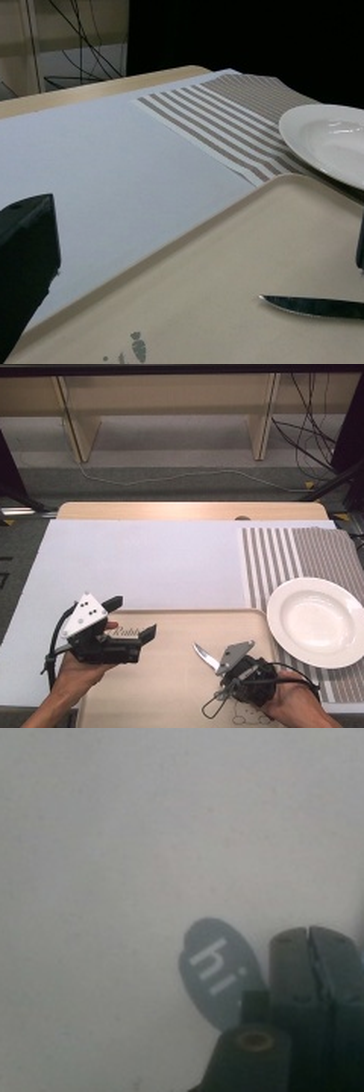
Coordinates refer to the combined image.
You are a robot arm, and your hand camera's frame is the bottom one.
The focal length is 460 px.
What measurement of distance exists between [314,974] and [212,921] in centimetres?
4.3

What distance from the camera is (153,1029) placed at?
11.7cm

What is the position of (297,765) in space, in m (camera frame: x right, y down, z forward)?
(0.031, -0.039, 0.123)

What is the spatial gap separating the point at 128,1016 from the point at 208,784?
2.54 inches

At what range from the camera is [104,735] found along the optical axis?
133 mm

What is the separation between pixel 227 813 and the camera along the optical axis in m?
0.12

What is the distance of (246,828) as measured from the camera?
122mm

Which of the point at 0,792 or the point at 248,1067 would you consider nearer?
the point at 248,1067

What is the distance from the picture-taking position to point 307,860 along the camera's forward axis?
0.388 feet

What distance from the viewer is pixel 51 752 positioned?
0.441ft

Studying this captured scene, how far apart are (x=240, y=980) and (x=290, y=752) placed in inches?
2.50

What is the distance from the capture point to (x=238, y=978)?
0.380ft

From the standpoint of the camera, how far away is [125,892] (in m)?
0.12

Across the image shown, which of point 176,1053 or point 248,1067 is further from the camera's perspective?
point 176,1053

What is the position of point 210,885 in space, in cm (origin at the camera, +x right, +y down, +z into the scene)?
(0.8, -0.6, 12.1)

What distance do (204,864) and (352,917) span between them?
0.135ft
